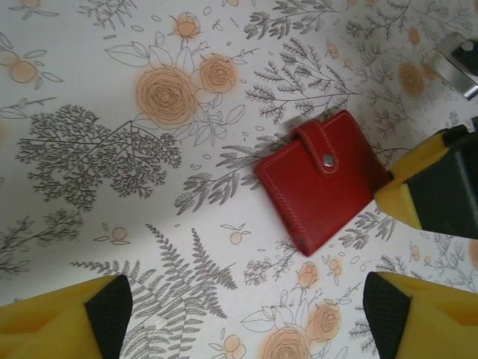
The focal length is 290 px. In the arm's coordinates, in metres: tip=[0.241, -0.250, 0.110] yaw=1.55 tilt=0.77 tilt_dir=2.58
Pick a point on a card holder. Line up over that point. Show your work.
Card holder: pixel (321, 179)
Where the gripper would land: (177, 263)
Gap right in the image ~ 0.101 m
Gap up in the image ~ 0.055 m
Image right, in the arm's axes = (cos(yaw), sin(yaw)) = (cos(1.55), sin(1.55)) = (0.021, 1.000)
Image up, in the arm's axes = (-sin(yaw), cos(yaw)) = (-1.000, 0.021)
Move = gap right * image right + gap up * image up = 0.101 * (0.021, 1.000) + 0.055 * (-1.000, 0.021) = (-0.053, 0.102) m
Target = tip + move = (0.241, -0.250) + (-0.053, 0.102) = (0.188, -0.148) m
Distance to move = sqrt((-0.053)**2 + 0.102**2) = 0.115 m
Already lined up (within 0.02 m)? 0.115 >= 0.02, so no
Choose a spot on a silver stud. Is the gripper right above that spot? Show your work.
Silver stud: pixel (327, 160)
Where the gripper would land: (177, 263)
Gap right in the image ~ 0.104 m
Gap up in the image ~ 0.069 m
Image right, in the arm's axes = (cos(yaw), sin(yaw)) = (cos(1.55), sin(1.55)) = (0.021, 1.000)
Image up, in the arm's axes = (-sin(yaw), cos(yaw)) = (-1.000, 0.021)
Move = gap right * image right + gap up * image up = 0.104 * (0.021, 1.000) + 0.069 * (-1.000, 0.021) = (-0.067, 0.105) m
Target = tip + move = (0.241, -0.250) + (-0.067, 0.105) = (0.174, -0.145) m
Distance to move = sqrt((-0.067)**2 + 0.105**2) = 0.125 m
Lined up (within 0.02 m)? 0.125 >= 0.02, so no
